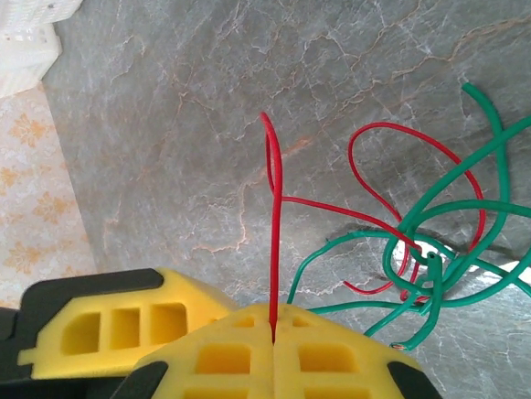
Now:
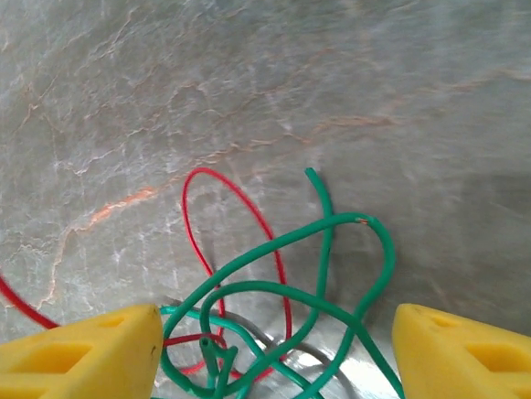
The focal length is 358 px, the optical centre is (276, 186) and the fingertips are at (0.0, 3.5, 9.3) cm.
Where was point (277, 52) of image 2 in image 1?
out of view
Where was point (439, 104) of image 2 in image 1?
out of view
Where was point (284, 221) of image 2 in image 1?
[442, 138]
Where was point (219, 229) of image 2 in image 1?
[379, 157]
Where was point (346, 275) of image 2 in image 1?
[517, 173]
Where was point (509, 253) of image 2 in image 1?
out of view
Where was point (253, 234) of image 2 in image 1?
[414, 155]
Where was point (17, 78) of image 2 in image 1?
[162, 74]
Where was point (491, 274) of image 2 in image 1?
out of view
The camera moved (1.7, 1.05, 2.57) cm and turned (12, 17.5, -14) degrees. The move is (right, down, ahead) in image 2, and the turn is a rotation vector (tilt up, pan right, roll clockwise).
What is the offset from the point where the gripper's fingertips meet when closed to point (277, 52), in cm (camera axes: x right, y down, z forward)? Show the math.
Match in image 1: out of view, so can't triangulate
Depth by eye ≈ 13.8 cm
Right of the camera = (x − centre x) × depth / focal length = (277 − 276) × 13.8 / 358 = 0.0 cm
Down from the camera = (y − centre y) × depth / focal length = (52 − 186) × 13.8 / 358 = -5.2 cm
Offset = (right, down, depth) − fingertips = (0.0, -5.2, 13.8) − (0.0, 3.5, 9.3) = (0.0, -8.7, 4.5) cm
Would closing now pinch that exact spot? no
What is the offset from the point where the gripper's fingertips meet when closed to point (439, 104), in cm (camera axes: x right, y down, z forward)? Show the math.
Match in image 1: out of view, so can't triangulate
Depth by eye ≈ 10.7 cm
Right of the camera = (x − centre x) × depth / focal length = (439 − 276) × 10.7 / 358 = 4.9 cm
Down from the camera = (y − centre y) × depth / focal length = (104 − 186) × 10.7 / 358 = -2.5 cm
Offset = (right, down, depth) − fingertips = (4.9, -2.5, 10.7) − (0.0, 3.5, 9.3) = (4.9, -6.0, 1.4) cm
Would closing now pinch that exact spot? no
